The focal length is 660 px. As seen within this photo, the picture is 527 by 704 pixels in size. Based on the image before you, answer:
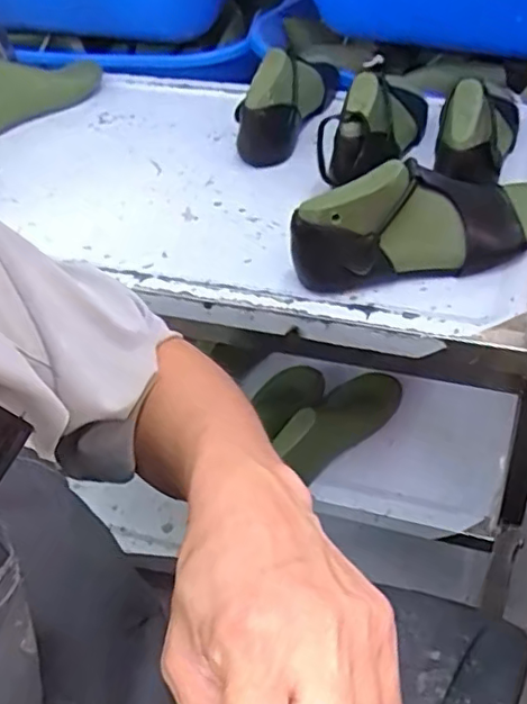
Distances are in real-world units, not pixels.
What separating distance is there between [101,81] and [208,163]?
12.47 inches

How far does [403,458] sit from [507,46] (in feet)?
1.86

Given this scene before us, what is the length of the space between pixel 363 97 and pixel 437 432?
1.261ft

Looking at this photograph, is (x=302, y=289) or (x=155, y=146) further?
(x=155, y=146)

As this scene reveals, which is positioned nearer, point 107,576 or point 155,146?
point 107,576

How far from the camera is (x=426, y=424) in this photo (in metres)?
0.78

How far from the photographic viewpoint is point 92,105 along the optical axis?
945 mm

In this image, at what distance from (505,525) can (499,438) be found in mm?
115

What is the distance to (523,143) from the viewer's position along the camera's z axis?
2.636 feet

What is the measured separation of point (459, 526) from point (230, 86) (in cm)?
64.9

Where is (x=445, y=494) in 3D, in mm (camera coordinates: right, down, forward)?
(222, 173, 770)

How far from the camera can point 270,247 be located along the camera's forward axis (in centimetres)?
65.0

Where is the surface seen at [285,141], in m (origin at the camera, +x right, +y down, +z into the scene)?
(0.029, -0.240, 0.769)

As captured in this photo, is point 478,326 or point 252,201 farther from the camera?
point 252,201

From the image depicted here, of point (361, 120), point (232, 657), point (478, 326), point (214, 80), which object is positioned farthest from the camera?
point (214, 80)

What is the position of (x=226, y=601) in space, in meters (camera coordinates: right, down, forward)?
(-0.012, 0.083, 0.218)

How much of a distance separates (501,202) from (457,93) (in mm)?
129

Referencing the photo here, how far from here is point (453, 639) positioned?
0.57 meters

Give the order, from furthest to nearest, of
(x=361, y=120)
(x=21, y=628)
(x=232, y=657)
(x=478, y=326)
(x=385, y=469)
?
(x=385, y=469), (x=361, y=120), (x=478, y=326), (x=21, y=628), (x=232, y=657)

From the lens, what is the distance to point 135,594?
13.03 inches

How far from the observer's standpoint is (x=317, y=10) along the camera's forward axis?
1059 millimetres

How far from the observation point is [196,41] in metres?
1.12

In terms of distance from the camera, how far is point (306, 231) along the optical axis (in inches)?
21.91
